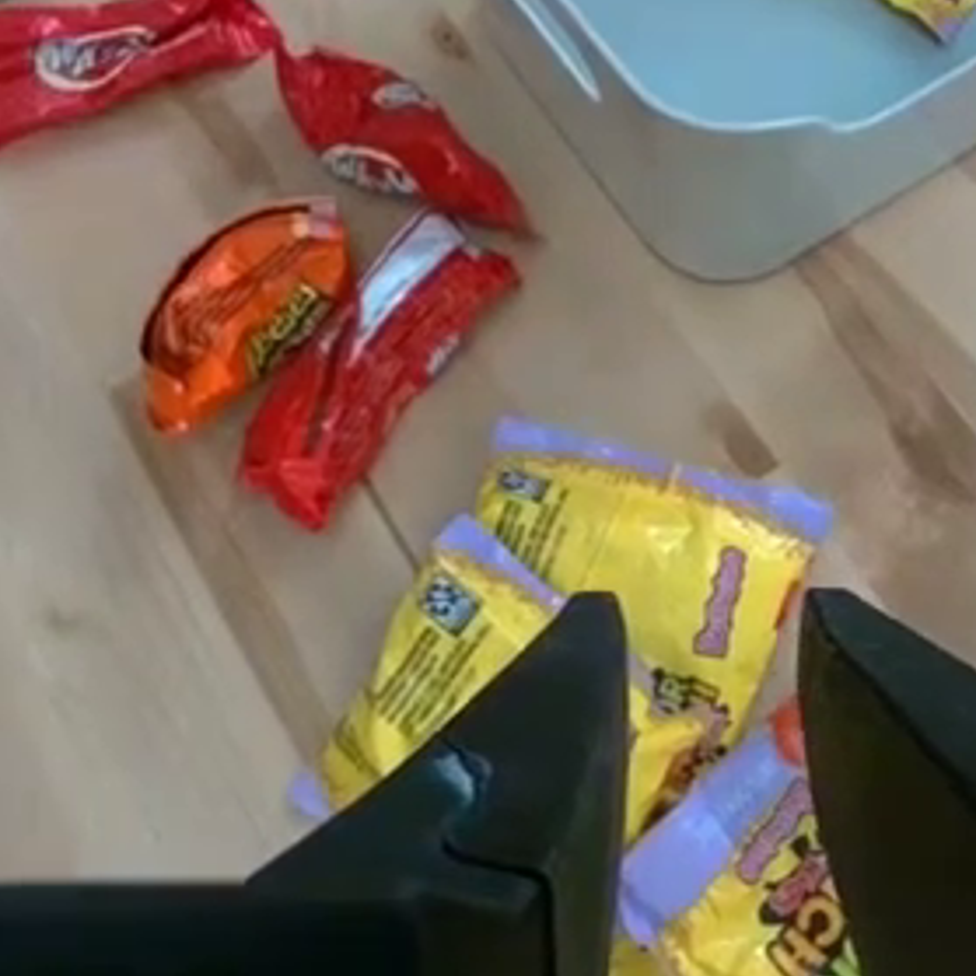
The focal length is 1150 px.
The orange candy packet at <253, 292> has a width of 3 centimeters.
Judging from the image, the orange candy packet at <253, 292> is about 6 centimeters long.
From the viewpoint of this photo, the orange candy packet at <253, 292> is 27 centimeters away.
